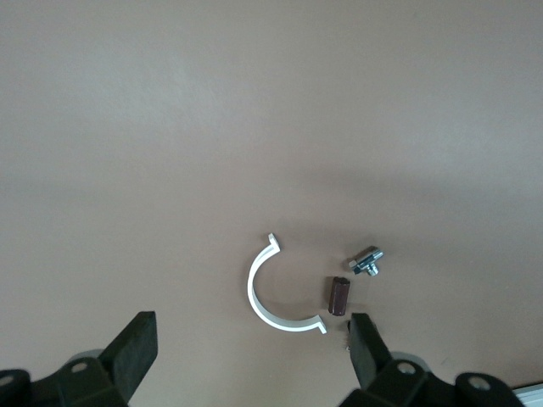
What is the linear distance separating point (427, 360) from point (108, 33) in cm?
78.0

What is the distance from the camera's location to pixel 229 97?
1.674 ft

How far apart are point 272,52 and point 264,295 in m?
0.401

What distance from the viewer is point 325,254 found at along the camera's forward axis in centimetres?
56.8

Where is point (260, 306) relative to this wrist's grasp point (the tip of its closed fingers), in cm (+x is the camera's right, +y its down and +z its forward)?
(-1.3, 11.4, 41.7)

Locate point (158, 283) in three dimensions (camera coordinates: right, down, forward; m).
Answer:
(-0.204, 0.135, 0.577)

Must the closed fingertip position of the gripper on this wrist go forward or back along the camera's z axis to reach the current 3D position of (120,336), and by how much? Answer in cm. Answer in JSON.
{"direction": "back", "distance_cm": 3.8}

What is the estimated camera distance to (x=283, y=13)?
1.591ft

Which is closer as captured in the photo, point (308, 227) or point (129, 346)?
point (129, 346)

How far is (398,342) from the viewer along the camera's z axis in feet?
1.988

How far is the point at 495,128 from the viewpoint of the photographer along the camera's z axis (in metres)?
0.523

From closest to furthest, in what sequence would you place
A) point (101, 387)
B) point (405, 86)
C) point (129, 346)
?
point (101, 387)
point (129, 346)
point (405, 86)

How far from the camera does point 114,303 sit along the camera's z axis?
0.585 metres

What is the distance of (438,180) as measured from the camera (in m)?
0.541

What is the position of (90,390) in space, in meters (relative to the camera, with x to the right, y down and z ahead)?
(-0.055, 0.054, 0.097)

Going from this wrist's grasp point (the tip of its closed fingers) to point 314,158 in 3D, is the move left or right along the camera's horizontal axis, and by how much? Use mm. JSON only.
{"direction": "right", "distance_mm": 75}

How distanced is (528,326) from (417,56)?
0.525 meters

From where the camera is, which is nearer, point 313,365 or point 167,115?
point 167,115

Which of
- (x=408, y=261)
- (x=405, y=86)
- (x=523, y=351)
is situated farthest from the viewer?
(x=523, y=351)

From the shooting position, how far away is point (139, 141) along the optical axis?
52.4 cm

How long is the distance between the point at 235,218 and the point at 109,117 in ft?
0.836

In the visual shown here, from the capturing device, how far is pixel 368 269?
22.00 inches

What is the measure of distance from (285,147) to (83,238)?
0.376 m

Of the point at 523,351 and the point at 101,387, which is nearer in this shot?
the point at 101,387

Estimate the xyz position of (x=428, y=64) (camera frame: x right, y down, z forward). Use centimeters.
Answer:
(23.7, -21.9, 50.2)

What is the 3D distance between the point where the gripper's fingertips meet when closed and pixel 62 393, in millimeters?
85
